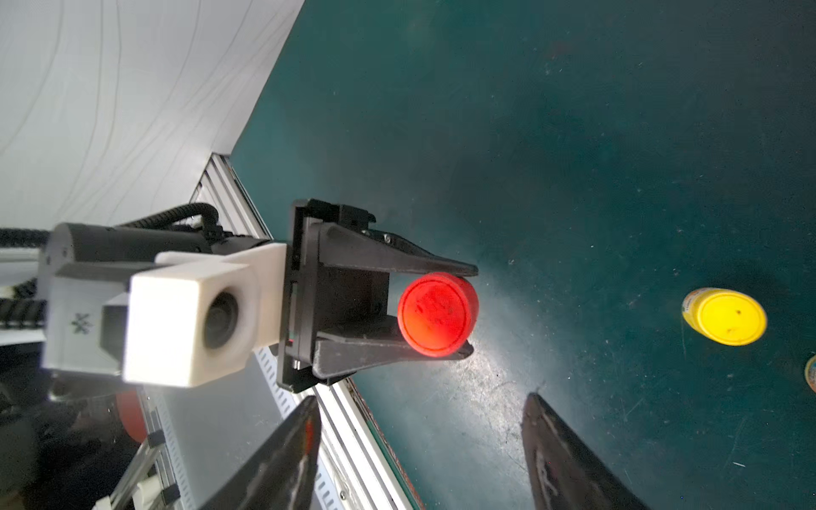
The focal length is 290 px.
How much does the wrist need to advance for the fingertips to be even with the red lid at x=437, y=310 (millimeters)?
That'd be 38 millimeters.
